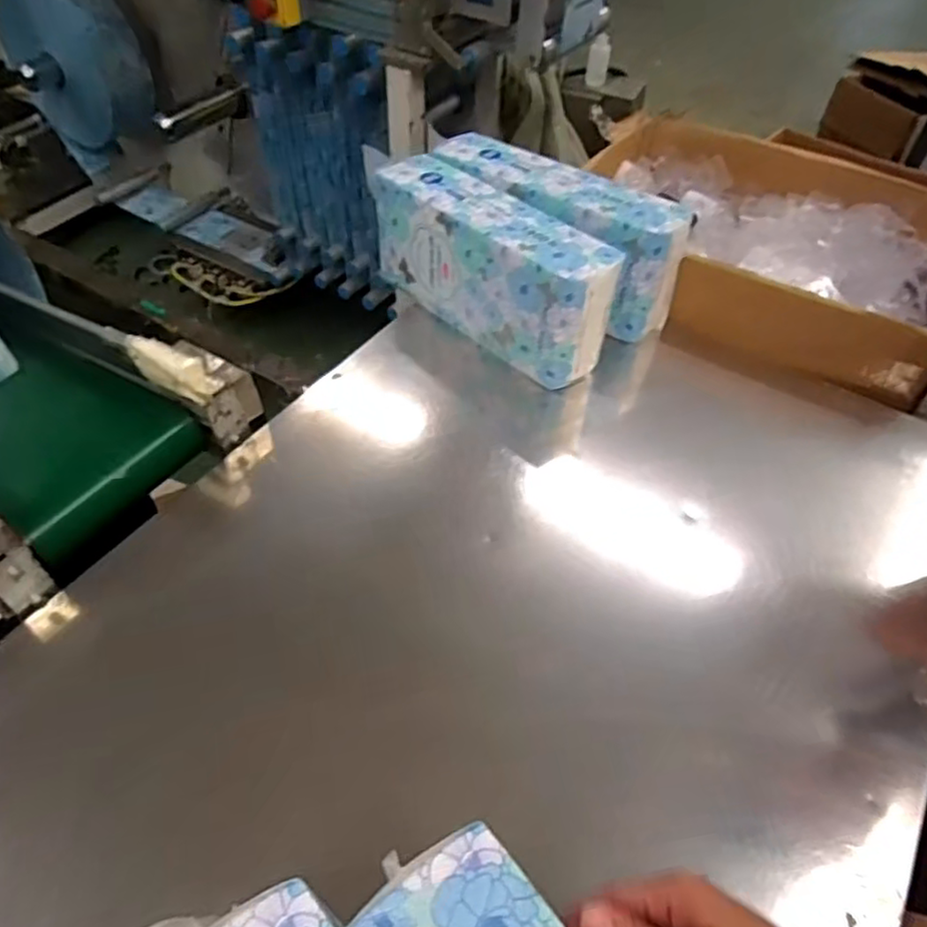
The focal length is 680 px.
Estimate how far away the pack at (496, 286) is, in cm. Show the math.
Endpoints: (369, 184), (611, 308)
Real size ≈ 34.4 cm
Size in the image = √((611 − 369)² + (308 − 184)²) = 272 px
Depth = focal length × real size / size in the image = 680 × 34.4 / 272 = 86.0 cm
